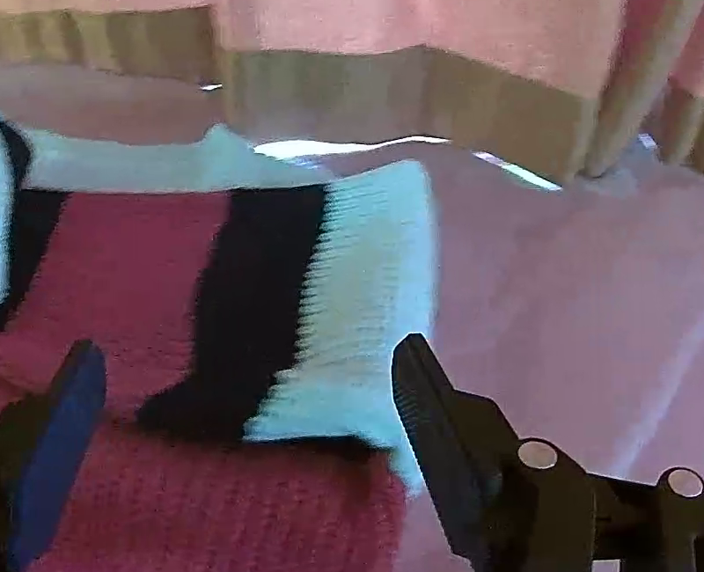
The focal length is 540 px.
Is a knit sweater in the frame?
Answer: yes
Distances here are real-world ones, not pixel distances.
The point at (355,428) from the point at (91,543), distance?
Answer: approx. 100 mm
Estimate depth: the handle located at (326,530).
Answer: not in frame
What depth does the camera see the point at (405,253) at?
Answer: approx. 249 mm
At which pixel can you see a pink sheet, and how far away, in millimetres?
Answer: (687,370), 255 mm
